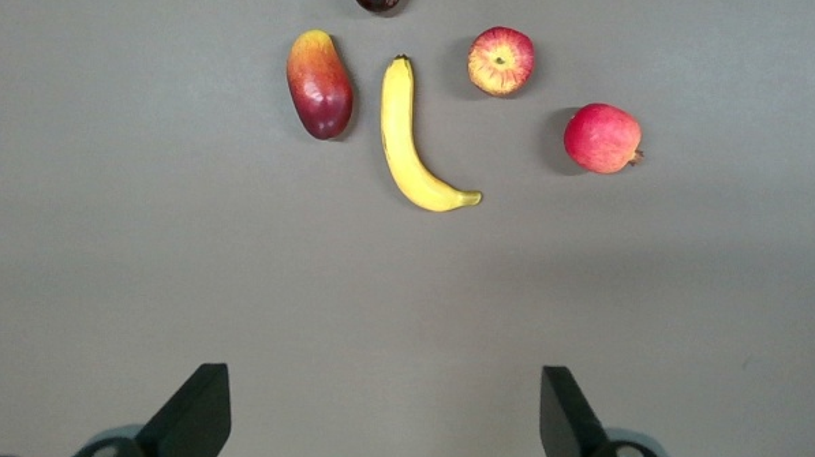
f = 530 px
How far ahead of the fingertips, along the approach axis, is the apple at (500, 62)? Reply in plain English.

In the pointing direction, the distance still to close between the jaws and the apple at (500, 62) is 407 mm.

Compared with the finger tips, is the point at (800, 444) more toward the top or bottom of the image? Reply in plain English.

The point at (800, 444) is closer to the bottom edge than the finger tips.

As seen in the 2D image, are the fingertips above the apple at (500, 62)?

No.

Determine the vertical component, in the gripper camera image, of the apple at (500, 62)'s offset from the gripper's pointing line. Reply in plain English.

In the gripper frame, the vertical correction needed to align with the apple at (500, 62) is 166 mm up.

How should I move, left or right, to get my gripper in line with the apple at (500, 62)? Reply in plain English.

To bring the tool in line with the apple at (500, 62), nudge it right.

